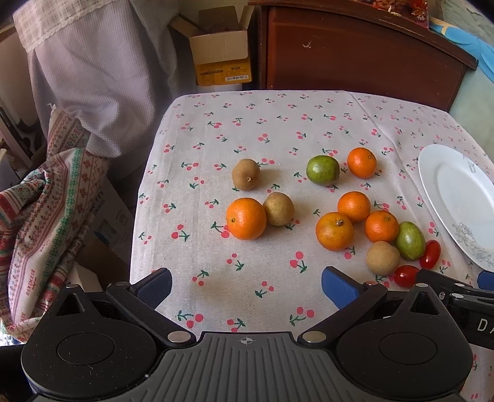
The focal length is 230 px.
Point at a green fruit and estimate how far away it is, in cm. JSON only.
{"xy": [323, 168], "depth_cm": 19.9}
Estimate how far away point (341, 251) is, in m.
0.179
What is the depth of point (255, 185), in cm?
20.8
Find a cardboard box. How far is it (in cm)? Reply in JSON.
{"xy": [218, 42], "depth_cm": 38.4}
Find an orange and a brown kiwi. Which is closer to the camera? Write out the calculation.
Orange: at (246, 215), depth ≈ 16.7 cm
Brown kiwi: at (246, 175), depth ≈ 19.9 cm
Compare the depths: 16.7 < 19.9
Closer to the camera: orange
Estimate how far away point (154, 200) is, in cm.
20.8
